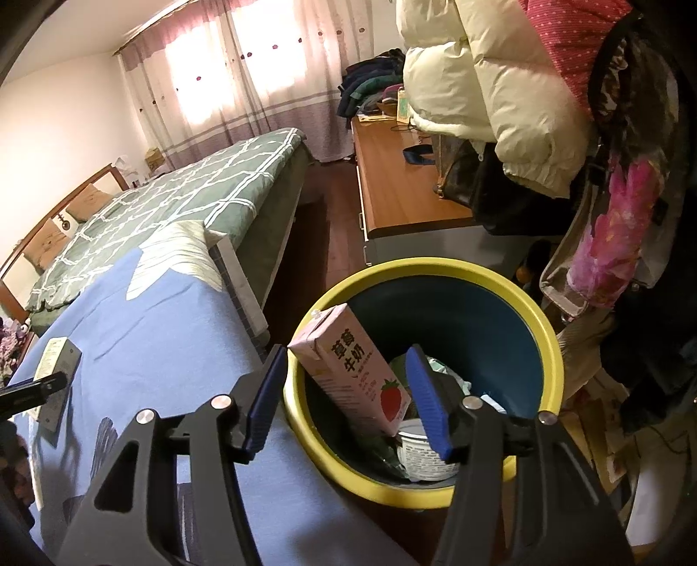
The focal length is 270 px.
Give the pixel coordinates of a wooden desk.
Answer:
(400,183)

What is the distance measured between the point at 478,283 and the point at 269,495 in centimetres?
25.6

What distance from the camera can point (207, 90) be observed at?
6.713ft

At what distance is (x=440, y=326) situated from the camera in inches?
11.89

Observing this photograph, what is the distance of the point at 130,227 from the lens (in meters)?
1.129

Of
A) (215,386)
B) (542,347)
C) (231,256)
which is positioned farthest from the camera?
(231,256)

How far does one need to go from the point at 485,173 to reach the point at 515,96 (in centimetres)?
15.8

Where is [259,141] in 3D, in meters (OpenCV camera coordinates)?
(-0.617, -1.028, 1.658)

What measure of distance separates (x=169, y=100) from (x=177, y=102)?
142 millimetres

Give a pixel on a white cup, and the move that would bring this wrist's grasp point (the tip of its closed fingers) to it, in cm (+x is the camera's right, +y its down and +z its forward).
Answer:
(423, 453), offset (6.6, 11.0, 6.3)

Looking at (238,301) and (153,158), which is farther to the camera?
(153,158)

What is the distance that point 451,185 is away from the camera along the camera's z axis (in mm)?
560

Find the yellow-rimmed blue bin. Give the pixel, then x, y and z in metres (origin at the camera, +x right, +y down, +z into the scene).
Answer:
[540, 322], at (0.172, 0.034, 0.189)

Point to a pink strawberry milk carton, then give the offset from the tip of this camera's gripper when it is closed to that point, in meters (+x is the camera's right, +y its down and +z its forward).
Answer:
(348, 369), offset (0.001, 0.029, 0.070)

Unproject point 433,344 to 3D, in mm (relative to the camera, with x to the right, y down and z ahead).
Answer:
(111, 75, 320)

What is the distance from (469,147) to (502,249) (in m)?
0.261

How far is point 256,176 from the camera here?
3.465ft

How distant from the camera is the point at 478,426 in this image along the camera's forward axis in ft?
0.202

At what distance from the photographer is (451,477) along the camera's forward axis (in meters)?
0.180

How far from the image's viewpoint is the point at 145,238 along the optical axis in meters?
0.884

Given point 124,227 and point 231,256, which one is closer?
point 231,256
